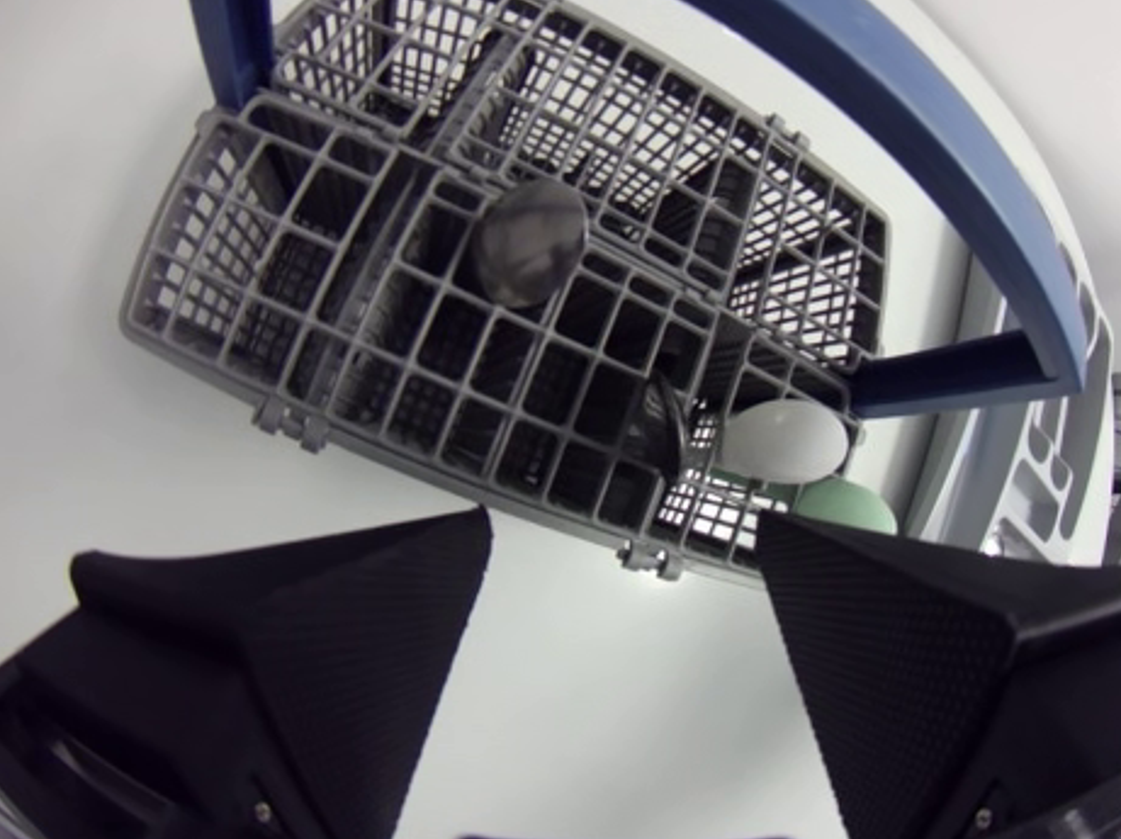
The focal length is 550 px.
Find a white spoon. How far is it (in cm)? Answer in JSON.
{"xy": [781, 441], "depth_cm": 13.7}
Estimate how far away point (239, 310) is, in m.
0.110
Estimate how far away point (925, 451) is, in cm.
36.9
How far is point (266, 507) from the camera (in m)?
0.206
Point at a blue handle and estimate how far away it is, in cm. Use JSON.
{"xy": [937, 154], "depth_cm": 6.1}
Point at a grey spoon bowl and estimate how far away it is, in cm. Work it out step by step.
Position in the image: (531, 234)
Opposite edges: (483, 290), (579, 193)
Size in pixels = sqrt((579 - 483)^2 + (290 - 193)^2) = 136 px
True size: about 3.3 cm
Depth = focal length * true size / size in pixels = 550 * 3.3 / 136 = 13.3 cm
